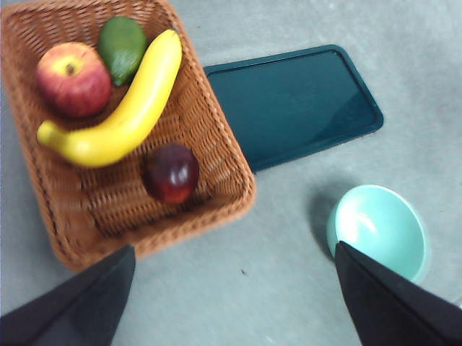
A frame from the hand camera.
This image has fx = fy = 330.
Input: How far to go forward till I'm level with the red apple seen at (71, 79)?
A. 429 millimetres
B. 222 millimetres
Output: B
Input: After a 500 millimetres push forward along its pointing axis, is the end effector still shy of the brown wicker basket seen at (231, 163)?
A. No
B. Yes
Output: A
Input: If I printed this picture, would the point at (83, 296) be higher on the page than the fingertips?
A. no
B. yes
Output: A
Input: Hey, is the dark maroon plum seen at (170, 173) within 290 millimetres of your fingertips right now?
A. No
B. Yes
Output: B
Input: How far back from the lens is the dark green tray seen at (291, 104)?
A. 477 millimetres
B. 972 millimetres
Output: A
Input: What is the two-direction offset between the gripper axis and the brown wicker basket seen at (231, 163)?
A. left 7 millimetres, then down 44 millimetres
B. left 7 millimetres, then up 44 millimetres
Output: A
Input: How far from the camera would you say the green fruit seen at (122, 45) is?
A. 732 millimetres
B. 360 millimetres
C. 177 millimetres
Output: B
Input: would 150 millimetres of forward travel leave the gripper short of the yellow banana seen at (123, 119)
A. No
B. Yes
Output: B
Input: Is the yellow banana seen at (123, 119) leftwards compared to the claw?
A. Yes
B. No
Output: A
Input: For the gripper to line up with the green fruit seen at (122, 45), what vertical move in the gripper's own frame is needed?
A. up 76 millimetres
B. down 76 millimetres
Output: A
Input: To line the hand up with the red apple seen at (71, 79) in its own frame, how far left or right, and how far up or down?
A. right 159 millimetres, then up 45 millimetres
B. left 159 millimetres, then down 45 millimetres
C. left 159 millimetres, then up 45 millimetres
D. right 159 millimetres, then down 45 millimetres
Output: C
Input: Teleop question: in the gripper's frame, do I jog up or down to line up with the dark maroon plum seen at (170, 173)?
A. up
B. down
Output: B
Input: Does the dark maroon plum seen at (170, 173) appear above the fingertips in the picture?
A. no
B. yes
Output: B
